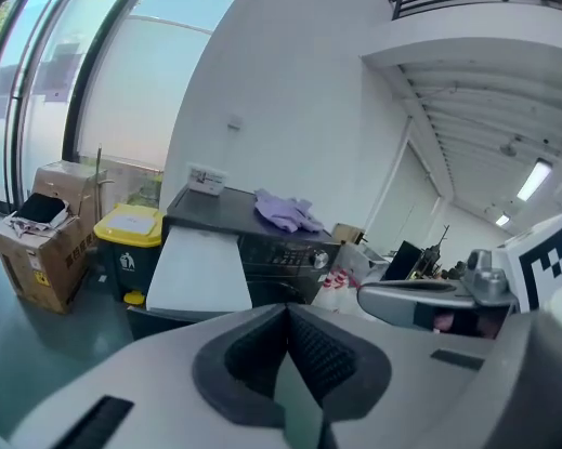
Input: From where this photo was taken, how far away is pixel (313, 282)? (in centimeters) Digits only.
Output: 60
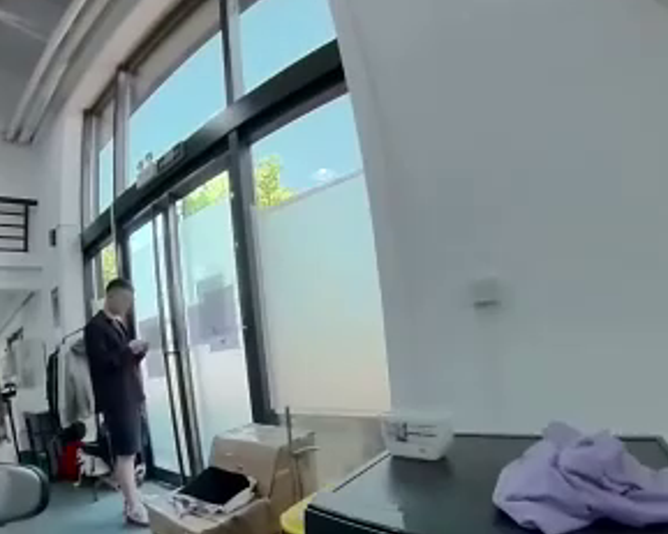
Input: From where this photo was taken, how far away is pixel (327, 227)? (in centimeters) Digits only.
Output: 188
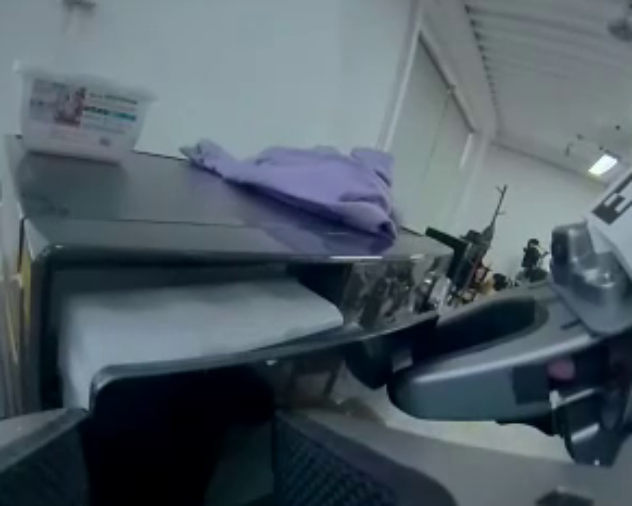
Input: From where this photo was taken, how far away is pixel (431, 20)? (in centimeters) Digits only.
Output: 245
